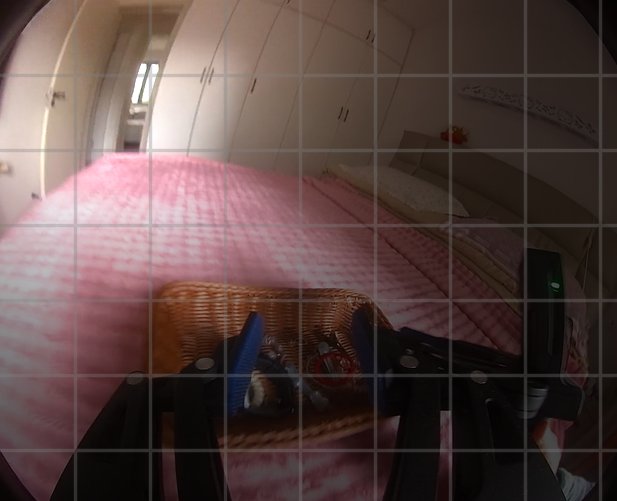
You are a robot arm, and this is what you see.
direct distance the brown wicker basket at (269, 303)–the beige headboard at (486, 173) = 1.51 metres
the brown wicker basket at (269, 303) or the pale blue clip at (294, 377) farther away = the brown wicker basket
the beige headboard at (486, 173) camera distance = 1.14 metres
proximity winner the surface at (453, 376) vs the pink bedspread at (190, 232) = the surface at (453, 376)
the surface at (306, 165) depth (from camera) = 2.15 metres
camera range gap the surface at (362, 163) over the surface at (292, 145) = 0.38 metres
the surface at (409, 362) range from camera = 0.07 metres
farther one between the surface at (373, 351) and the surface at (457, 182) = the surface at (457, 182)
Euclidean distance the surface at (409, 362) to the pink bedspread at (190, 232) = 0.49 metres
